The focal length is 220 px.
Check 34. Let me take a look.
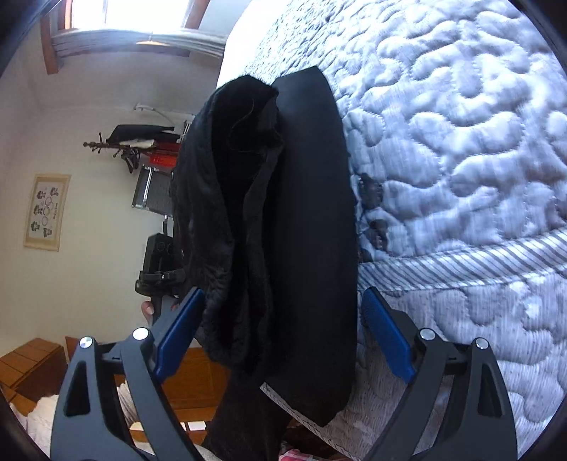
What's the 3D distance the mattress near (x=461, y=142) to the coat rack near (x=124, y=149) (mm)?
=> 2572 mm
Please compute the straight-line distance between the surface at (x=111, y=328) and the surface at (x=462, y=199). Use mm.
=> 2893 mm
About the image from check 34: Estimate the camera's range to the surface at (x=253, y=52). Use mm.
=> 498 mm
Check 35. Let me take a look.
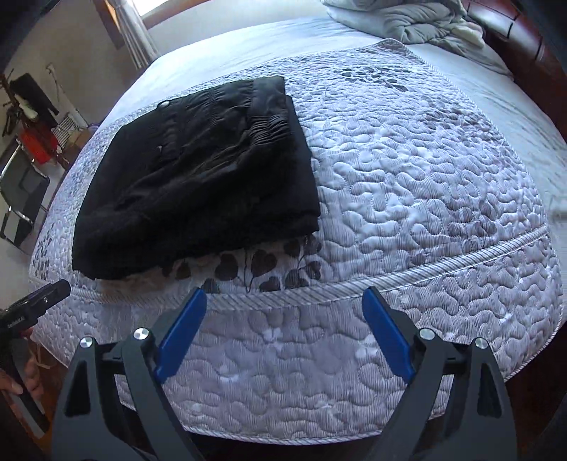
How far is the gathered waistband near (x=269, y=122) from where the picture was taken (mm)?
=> 183 mm
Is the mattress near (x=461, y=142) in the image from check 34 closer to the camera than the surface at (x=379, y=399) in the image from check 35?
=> yes
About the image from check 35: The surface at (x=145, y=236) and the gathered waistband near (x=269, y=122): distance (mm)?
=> 162 mm
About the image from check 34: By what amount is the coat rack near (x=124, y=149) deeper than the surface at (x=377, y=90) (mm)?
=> 1610 mm
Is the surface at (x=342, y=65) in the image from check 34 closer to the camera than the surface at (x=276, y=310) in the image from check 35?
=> yes
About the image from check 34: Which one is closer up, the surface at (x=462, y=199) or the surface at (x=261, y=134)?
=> the surface at (x=462, y=199)
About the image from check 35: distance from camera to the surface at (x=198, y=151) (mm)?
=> 200 mm
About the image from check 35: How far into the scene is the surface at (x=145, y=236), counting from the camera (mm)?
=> 182 mm
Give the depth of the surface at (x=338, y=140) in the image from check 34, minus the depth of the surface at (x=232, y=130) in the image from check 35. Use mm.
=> -88 mm
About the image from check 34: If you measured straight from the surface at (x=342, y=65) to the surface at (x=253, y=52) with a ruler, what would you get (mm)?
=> 575 mm
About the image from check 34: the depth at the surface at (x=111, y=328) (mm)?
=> 1730 mm
